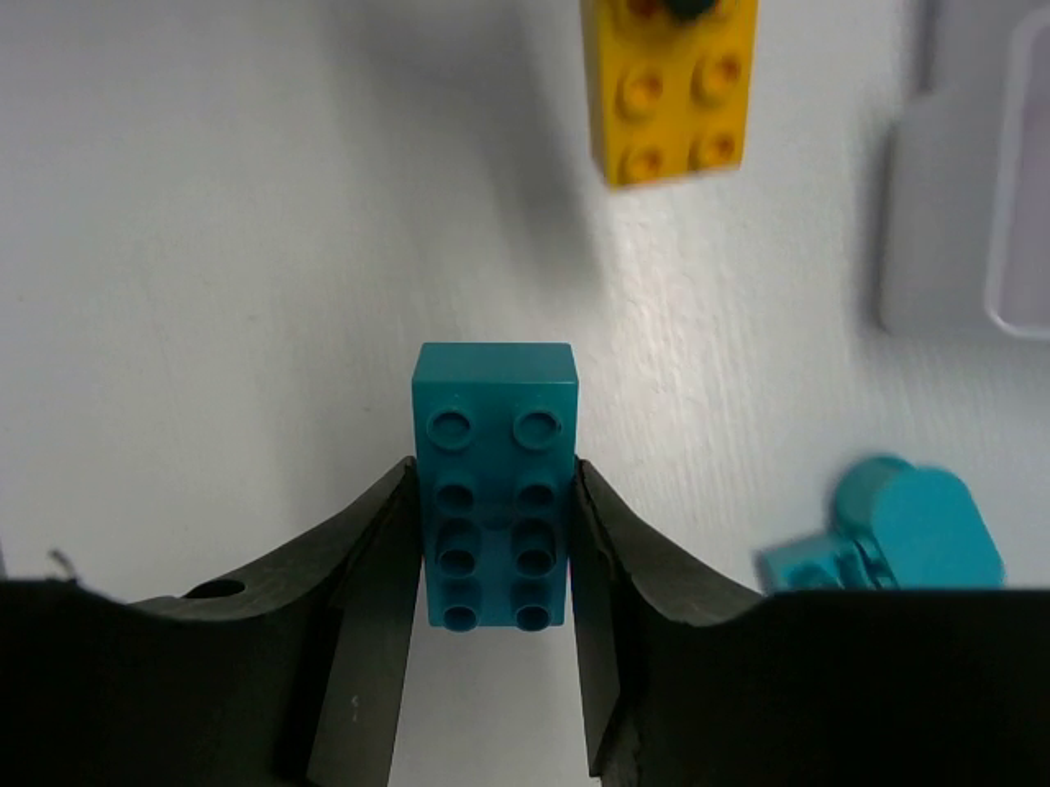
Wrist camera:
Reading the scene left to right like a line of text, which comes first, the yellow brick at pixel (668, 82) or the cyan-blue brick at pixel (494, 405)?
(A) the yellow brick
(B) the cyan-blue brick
(B) the cyan-blue brick
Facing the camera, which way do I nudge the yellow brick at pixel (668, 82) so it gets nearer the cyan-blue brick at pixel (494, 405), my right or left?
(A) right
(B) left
(A) right
